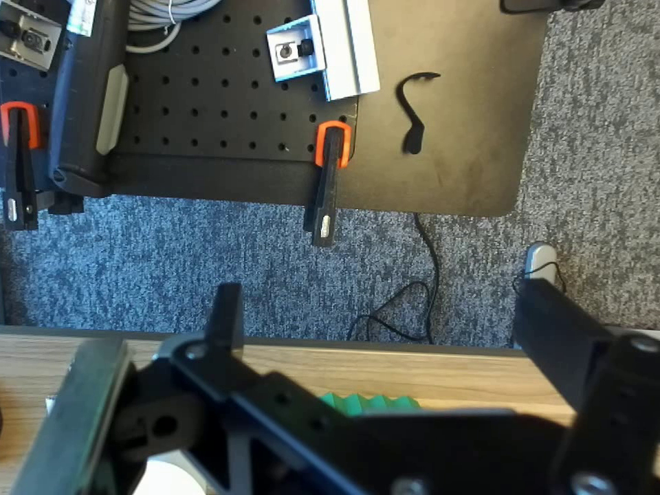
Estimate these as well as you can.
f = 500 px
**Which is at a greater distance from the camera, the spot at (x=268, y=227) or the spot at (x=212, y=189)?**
Comparing the spot at (x=268, y=227) with the spot at (x=212, y=189), the object at greater depth is the spot at (x=268, y=227).

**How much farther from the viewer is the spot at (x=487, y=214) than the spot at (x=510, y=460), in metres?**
The distance from the camera to the spot at (x=487, y=214) exceeds that to the spot at (x=510, y=460) by 0.395 m.

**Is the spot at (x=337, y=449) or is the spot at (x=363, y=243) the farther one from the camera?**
Ranking the spot at (x=337, y=449) and the spot at (x=363, y=243) by depth, the farther comes out as the spot at (x=363, y=243).

